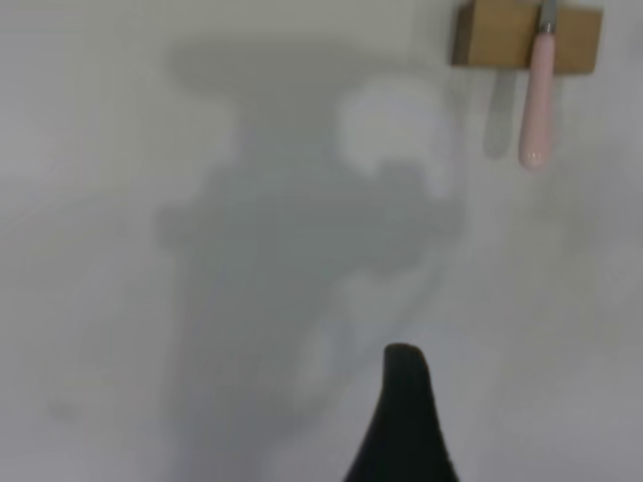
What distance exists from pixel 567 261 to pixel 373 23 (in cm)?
16.9

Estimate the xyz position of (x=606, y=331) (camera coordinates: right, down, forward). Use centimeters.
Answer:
(16.1, 4.8, 35.9)

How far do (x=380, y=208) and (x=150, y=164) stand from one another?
125 mm

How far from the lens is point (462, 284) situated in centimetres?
34.8

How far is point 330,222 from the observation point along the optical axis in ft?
1.107

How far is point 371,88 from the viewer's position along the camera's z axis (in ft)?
1.069

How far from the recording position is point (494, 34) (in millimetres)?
290

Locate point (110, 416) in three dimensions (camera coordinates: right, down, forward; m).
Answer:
(-0.123, 0.095, 0.351)

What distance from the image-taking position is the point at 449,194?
1.110ft

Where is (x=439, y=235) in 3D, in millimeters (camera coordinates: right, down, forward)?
(62, -7, 342)

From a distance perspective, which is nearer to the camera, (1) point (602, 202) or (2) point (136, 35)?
(2) point (136, 35)

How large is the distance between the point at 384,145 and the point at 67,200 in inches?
6.70

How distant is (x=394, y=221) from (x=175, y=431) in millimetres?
173

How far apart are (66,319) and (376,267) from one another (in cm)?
17.2

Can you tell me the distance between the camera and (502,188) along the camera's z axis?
0.339 m

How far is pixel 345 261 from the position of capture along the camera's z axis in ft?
1.122

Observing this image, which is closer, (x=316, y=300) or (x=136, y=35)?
(x=136, y=35)

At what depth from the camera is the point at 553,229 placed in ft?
1.133

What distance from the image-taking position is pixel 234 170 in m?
0.329

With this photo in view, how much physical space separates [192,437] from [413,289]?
6.02 inches

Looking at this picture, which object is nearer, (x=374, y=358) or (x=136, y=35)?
(x=136, y=35)
